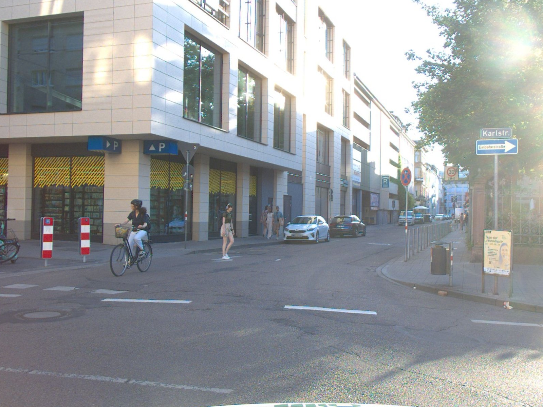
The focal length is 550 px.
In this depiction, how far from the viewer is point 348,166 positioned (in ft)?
177

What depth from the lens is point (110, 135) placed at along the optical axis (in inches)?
761

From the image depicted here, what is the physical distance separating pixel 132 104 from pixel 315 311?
41.9ft

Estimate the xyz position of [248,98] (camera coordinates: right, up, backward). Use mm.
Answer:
(-2323, 10101, -55095)

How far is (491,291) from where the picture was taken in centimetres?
1133

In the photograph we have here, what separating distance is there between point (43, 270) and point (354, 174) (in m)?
45.6

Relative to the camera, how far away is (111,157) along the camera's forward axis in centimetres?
2091

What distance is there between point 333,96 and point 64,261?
35198 millimetres

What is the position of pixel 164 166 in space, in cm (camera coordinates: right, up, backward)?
(-441, 144, -2276)

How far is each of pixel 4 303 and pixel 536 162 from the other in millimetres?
15149

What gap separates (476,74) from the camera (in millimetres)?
17048

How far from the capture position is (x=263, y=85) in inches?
1150

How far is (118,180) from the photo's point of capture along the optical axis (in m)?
20.8

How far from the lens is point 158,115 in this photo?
1910cm

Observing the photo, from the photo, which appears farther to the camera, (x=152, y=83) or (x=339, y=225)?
(x=339, y=225)

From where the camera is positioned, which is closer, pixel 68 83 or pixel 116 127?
pixel 116 127

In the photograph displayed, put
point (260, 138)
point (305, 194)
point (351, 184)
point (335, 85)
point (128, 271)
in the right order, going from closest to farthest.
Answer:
point (128, 271), point (260, 138), point (305, 194), point (335, 85), point (351, 184)

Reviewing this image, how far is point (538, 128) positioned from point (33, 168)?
1880 centimetres

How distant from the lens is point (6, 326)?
283 inches

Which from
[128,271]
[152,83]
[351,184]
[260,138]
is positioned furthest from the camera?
[351,184]

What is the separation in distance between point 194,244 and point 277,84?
1120 centimetres

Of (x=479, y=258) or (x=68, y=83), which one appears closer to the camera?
(x=479, y=258)

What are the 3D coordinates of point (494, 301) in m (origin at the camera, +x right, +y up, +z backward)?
(4.37, -1.83, -10.63)
